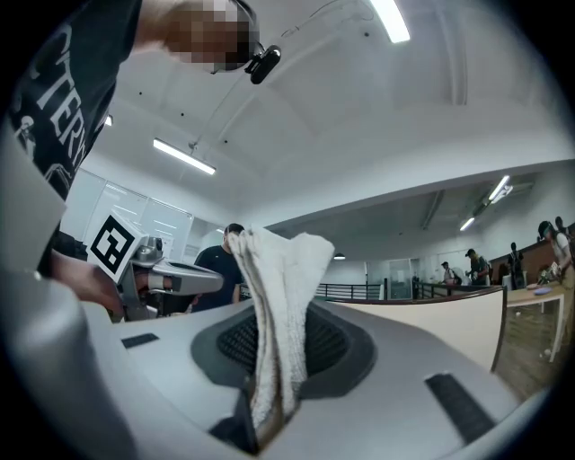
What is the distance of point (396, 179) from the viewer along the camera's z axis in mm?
1259

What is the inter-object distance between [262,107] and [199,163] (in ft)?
4.621

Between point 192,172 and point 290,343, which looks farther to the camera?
point 192,172

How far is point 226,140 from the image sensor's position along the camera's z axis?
2.408m

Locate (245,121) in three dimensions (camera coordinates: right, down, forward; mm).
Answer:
(-784, -1938, 2064)

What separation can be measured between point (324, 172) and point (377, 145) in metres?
0.881

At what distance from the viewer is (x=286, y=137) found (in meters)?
2.320

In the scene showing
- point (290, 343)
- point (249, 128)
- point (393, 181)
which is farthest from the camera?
point (249, 128)

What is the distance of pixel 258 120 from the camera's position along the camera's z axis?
6.739 feet

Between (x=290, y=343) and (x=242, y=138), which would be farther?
(x=242, y=138)

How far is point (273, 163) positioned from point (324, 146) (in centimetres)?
122.7

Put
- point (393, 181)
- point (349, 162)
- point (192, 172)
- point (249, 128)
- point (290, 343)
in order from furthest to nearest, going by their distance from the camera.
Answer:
1. point (192, 172)
2. point (249, 128)
3. point (349, 162)
4. point (393, 181)
5. point (290, 343)

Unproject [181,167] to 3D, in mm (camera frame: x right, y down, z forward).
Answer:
(-2425, -1348, 2448)

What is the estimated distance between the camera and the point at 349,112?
1.749 metres

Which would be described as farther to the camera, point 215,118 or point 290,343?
point 215,118

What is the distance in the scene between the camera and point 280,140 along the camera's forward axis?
7.880 ft

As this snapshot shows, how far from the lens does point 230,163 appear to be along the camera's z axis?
9.445 feet

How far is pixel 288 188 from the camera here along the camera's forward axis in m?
2.431

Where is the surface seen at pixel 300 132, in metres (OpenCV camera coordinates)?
(0.223, -1.756, 2.214)

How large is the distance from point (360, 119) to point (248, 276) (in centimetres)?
286.1

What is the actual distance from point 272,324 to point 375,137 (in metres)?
2.420

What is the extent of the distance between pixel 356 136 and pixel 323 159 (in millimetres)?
660

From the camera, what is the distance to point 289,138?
235.3cm
